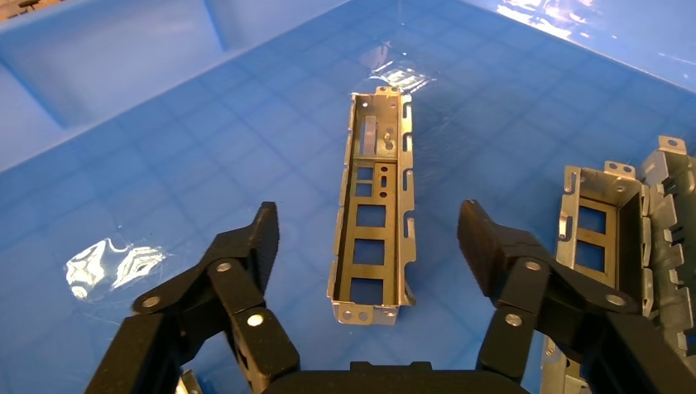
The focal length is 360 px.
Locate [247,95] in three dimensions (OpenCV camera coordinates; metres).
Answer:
(-0.071, -0.072, 0.255)

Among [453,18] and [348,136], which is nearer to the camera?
[348,136]

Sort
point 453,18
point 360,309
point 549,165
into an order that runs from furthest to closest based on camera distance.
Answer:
point 453,18
point 549,165
point 360,309

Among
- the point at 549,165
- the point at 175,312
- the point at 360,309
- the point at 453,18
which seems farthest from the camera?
the point at 453,18

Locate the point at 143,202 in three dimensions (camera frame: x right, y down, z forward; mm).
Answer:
(-117, 3, 205)

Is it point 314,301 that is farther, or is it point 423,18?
point 423,18

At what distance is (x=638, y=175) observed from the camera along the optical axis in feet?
0.587

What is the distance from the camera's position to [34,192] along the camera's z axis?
213mm

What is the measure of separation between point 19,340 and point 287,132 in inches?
6.67

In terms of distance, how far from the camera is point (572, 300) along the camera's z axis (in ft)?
0.337

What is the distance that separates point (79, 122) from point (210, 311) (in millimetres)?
206

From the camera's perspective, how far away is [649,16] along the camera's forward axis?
0.237 metres

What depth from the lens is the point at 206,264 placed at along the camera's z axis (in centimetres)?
11.4

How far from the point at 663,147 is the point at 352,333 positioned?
0.166m

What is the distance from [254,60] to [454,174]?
0.178m

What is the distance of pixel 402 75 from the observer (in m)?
0.260

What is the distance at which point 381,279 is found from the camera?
17.0cm

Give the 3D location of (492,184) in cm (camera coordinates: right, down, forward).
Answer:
(8.1, -0.7, 20.1)

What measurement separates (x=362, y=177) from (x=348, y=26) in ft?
0.531

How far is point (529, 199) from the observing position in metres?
0.194

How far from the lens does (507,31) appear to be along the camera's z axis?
286mm

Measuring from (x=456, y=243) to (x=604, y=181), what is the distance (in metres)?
0.078
